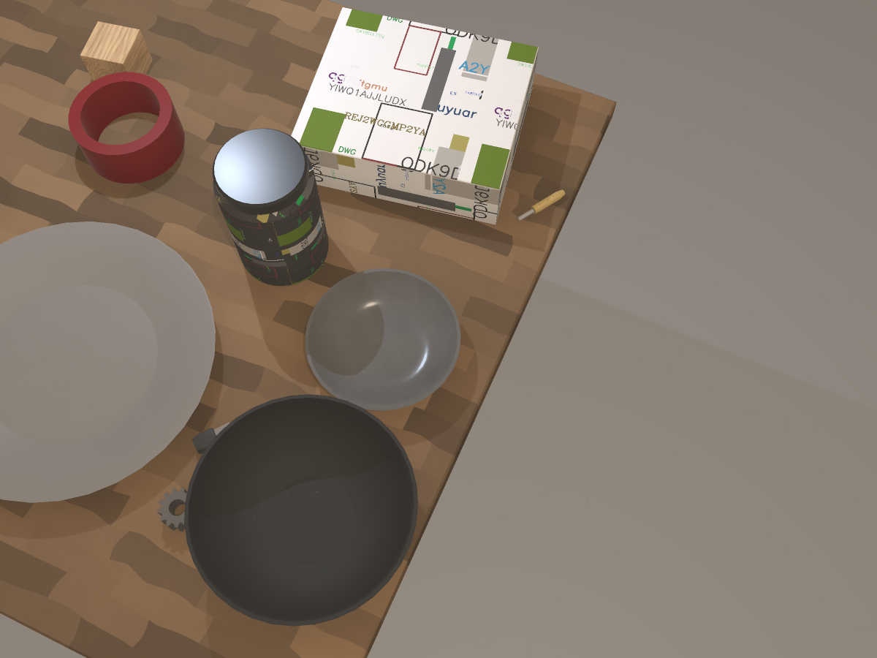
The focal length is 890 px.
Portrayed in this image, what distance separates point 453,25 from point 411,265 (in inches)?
53.20

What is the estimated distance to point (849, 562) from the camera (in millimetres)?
1538

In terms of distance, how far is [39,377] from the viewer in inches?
31.08

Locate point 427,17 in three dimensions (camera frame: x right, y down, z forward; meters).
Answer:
(-0.024, -0.719, 2.043)

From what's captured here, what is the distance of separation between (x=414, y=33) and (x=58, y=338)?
447mm

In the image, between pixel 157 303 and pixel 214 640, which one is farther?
pixel 157 303

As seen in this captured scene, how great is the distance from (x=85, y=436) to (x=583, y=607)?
0.996 meters

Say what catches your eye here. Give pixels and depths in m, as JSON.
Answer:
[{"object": "plate", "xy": [95, 357], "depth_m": 0.798}, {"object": "bowl", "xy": [301, 509], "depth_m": 0.742}]

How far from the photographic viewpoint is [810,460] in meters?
1.613

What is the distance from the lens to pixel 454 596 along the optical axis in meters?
1.511

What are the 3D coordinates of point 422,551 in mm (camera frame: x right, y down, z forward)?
(-29, 387, 1541)

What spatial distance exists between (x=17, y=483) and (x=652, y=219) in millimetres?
1390

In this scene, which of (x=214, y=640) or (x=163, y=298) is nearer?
(x=214, y=640)

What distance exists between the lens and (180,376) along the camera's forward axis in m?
0.781

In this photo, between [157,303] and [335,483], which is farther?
[157,303]

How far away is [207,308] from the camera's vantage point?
797mm

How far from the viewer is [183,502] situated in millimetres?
741

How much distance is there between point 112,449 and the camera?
0.755 meters
